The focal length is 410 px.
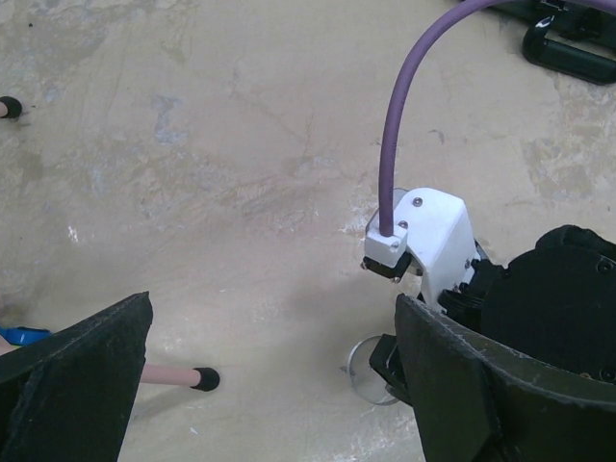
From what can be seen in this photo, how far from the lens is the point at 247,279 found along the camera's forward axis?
394 mm

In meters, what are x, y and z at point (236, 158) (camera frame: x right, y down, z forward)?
(-0.074, -0.074, 0.422)

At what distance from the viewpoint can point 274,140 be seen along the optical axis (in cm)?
43.3

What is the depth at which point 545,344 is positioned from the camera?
14.9cm

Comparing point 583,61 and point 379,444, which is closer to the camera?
point 379,444

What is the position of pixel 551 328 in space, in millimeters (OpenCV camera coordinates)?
(86, 35, 148)

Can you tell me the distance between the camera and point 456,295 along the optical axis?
24.9cm

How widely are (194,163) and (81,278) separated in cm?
15.2

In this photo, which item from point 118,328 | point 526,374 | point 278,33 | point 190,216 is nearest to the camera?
point 526,374

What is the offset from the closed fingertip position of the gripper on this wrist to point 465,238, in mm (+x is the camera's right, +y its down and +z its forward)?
(107, -21, 103)

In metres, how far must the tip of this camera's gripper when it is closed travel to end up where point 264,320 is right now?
0.25

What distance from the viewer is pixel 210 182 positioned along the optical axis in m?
0.41

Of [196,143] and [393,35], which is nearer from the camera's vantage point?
[196,143]

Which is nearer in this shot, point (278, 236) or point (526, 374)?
point (526, 374)

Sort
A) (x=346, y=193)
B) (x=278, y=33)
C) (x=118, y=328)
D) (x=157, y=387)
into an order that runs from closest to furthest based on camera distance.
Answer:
(x=118, y=328) < (x=157, y=387) < (x=346, y=193) < (x=278, y=33)

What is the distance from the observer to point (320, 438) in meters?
0.37

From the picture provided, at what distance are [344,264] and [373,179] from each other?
0.10 meters

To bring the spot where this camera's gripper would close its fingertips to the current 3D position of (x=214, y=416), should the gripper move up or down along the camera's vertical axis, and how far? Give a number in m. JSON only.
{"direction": "down", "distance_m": 0.138}

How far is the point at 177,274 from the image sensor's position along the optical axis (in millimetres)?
384

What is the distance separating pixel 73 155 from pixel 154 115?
87 millimetres

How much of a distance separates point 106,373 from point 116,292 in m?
0.29

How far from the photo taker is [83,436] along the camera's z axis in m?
0.10

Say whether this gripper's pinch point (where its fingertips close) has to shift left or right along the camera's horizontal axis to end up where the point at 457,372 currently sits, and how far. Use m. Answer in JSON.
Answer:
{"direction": "right", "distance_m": 0.047}

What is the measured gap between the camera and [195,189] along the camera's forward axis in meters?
0.41

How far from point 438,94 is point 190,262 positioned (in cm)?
33.2

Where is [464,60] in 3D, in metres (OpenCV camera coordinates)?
(0.185, -0.203, 0.495)
